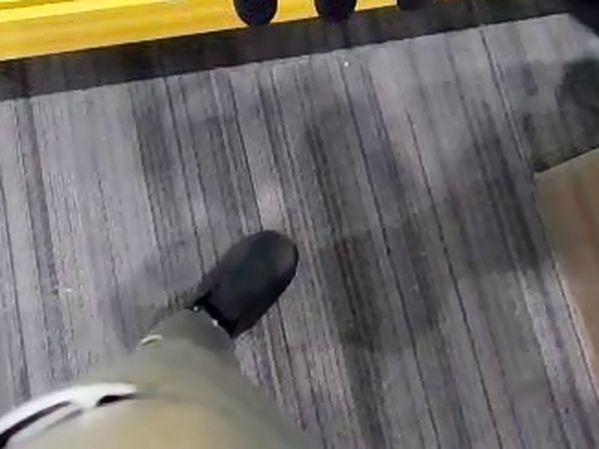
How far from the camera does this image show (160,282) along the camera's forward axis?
1.973 feet

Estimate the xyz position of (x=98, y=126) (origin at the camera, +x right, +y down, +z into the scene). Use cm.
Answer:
(-21.4, -10.5, 60.2)

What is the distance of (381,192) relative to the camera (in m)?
0.624

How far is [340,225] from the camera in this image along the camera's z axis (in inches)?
24.44

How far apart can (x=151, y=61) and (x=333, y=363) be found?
0.377m

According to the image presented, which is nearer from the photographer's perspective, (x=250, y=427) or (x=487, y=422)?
(x=250, y=427)

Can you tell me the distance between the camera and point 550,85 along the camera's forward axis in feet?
2.107

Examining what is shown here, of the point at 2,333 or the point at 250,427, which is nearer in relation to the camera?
the point at 250,427

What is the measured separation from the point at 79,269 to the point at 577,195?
530 mm

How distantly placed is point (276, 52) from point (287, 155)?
0.385ft

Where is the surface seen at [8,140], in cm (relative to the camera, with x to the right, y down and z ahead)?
(-30.5, -8.8, 59.4)

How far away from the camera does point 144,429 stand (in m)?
0.154

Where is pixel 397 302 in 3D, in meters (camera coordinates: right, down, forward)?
(0.105, 0.082, 0.624)

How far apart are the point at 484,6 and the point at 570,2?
62.8cm

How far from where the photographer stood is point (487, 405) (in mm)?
625

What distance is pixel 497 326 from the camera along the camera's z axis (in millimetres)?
631

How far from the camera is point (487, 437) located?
2.043 feet

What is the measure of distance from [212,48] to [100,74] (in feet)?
0.406

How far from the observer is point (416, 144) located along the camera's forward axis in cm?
62.5

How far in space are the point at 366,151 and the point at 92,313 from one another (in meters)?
0.332
